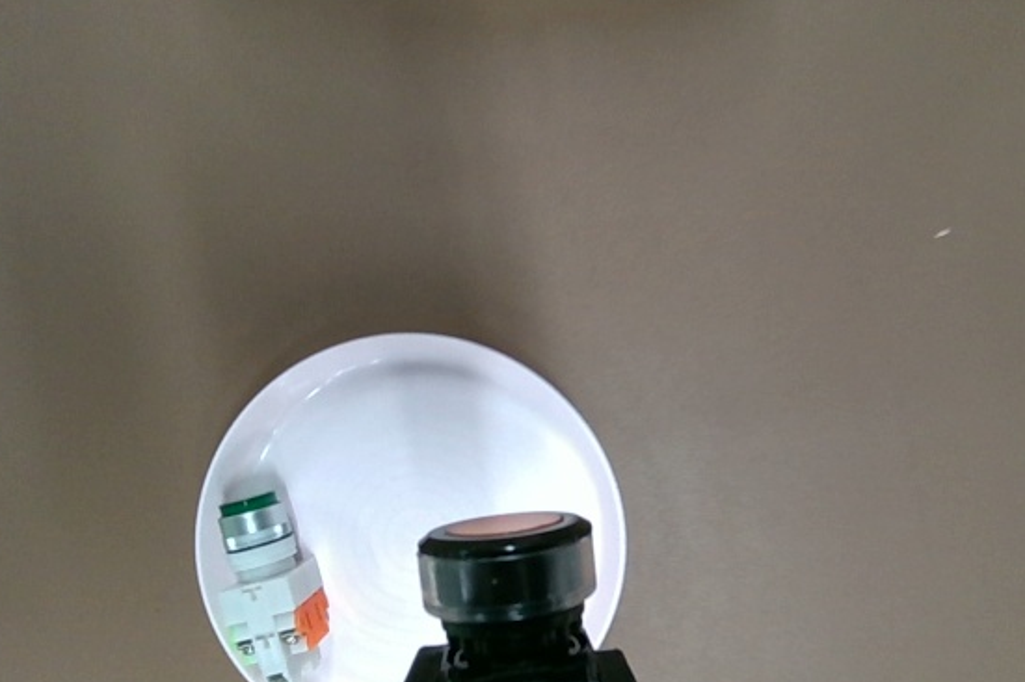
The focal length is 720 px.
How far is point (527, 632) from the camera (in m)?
0.131
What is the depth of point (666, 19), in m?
0.320
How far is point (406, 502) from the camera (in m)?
0.320
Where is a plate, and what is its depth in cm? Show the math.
Location: (439, 441)
Opposite edges: (200, 583), (603, 450)
Apparent span = √((603 − 200)² + (583 − 450)²) = 424 px
Real span ≈ 18.1 cm
Depth = focal length × real span / apparent span = 720 × 18.1 / 424 = 30.7 cm
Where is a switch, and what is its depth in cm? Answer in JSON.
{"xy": [505, 565], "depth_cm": 12.9}
